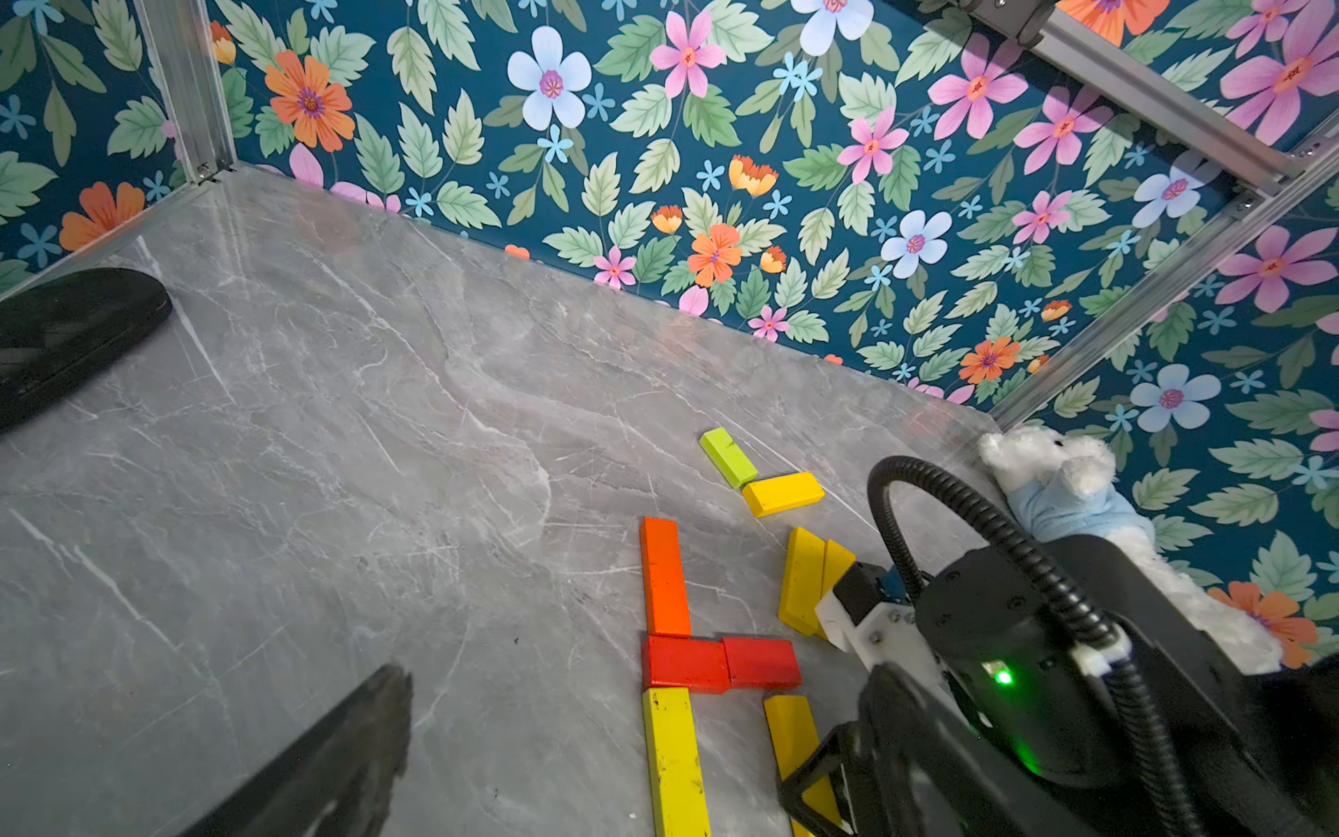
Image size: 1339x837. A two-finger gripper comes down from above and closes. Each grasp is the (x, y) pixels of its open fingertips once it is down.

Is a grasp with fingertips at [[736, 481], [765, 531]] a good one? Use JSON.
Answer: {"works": false, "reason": "off_balance"}

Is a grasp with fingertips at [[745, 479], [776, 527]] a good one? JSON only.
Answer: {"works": false, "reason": "blocked"}

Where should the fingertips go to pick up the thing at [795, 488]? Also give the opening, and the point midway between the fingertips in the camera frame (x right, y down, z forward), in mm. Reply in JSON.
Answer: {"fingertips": [[771, 475], [796, 518]], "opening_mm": 50, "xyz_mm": [139, 72, 480]}

